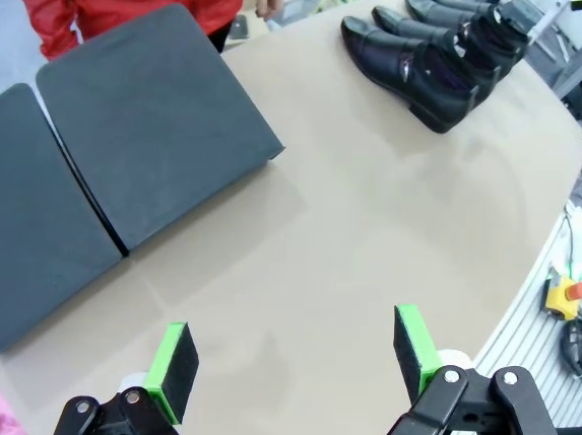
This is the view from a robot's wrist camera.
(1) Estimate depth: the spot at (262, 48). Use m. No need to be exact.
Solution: About 0.56 m.
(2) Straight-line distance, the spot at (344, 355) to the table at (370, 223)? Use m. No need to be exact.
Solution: About 0.18 m.
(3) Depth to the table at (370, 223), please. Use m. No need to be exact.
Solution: About 0.49 m.
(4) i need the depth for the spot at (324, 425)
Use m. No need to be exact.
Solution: About 0.39 m.
